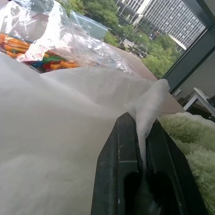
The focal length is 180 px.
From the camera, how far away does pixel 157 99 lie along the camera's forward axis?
0.285ft

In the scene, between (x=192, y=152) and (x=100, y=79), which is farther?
(x=100, y=79)

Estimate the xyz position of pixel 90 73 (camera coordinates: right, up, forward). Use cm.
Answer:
(-1.2, 2.4, 12.8)

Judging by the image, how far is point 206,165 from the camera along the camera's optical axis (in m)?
0.068

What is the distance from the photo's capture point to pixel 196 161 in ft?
0.234

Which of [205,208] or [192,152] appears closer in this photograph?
[205,208]

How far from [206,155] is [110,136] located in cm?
4.3

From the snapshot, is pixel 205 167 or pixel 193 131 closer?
pixel 205 167

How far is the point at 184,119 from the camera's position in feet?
0.325

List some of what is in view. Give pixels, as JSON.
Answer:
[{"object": "white drawstring bag", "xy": [33, 147]}]

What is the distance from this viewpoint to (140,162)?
0.061 metres

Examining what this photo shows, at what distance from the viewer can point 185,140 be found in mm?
93

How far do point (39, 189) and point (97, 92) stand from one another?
0.228 feet

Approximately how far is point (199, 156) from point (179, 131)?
0.074 feet

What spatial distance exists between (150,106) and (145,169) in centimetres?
3.0

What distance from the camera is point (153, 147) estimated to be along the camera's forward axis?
64 mm

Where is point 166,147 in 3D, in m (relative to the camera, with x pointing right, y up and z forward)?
(0.021, -0.015, 0.063)

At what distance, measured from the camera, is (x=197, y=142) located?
0.294ft
